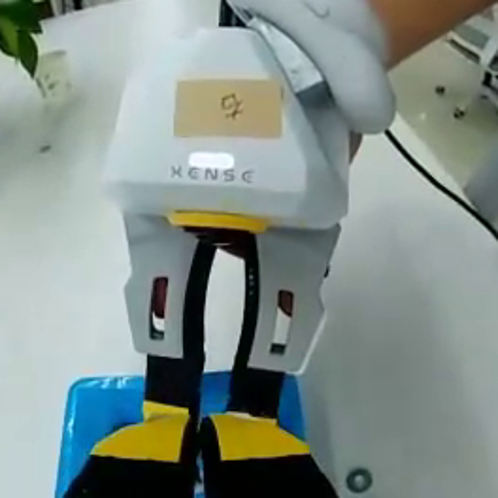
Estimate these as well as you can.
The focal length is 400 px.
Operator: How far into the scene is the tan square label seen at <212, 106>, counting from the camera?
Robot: approximately 3.5 inches
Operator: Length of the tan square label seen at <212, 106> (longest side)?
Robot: approximately 1.0 inches
